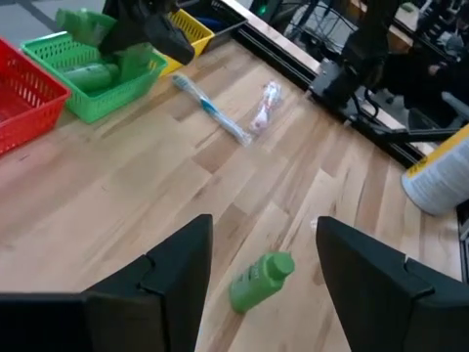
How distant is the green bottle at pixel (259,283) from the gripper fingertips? 21 centimeters.
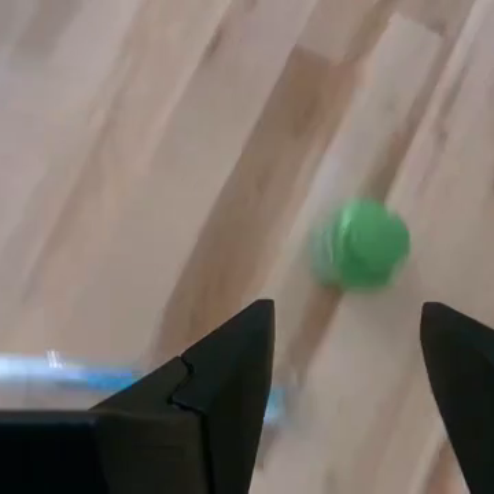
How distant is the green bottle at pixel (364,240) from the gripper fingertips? 6 centimeters.
